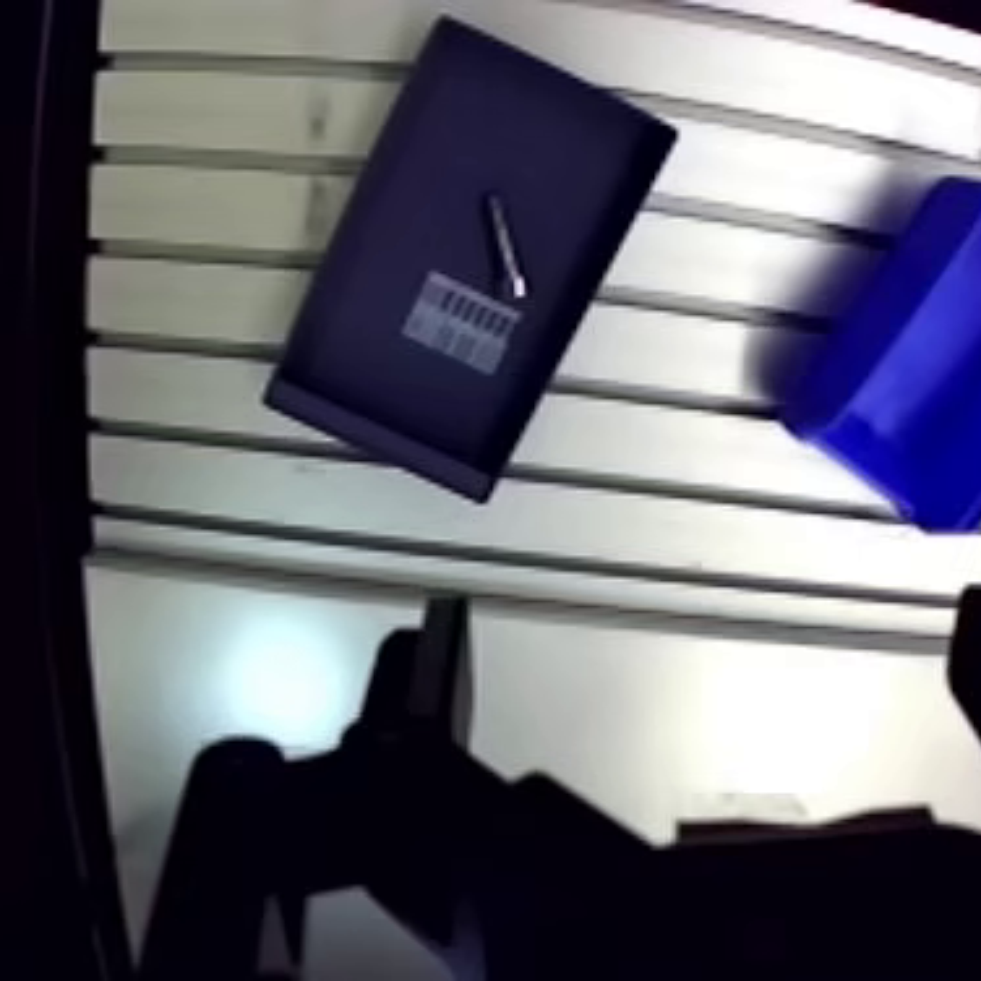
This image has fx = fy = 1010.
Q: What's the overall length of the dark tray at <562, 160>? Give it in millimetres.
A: 212 millimetres.
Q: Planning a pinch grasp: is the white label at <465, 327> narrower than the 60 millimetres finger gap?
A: Yes.
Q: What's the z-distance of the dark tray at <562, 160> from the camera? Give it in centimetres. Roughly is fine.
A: 47 centimetres.
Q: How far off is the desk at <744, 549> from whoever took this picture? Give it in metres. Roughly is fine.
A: 0.55 metres.
